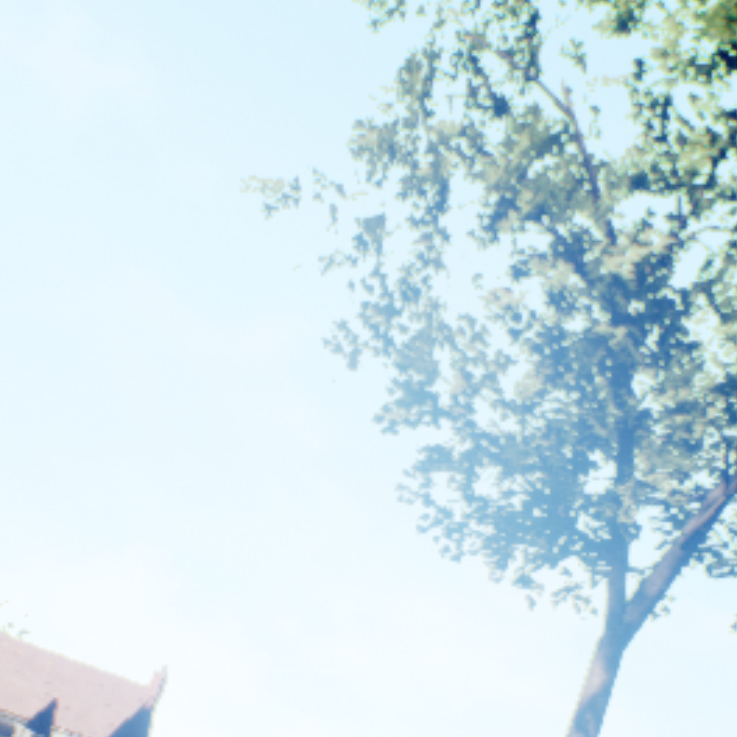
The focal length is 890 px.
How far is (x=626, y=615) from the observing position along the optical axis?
1670 cm

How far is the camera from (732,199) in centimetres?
1744

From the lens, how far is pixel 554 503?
672 inches

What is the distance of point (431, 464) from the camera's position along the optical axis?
18.8 meters

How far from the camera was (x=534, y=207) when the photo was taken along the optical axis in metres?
18.3

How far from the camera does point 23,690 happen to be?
31.8m

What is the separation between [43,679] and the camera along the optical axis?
42.1 m

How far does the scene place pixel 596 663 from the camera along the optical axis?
16152 mm
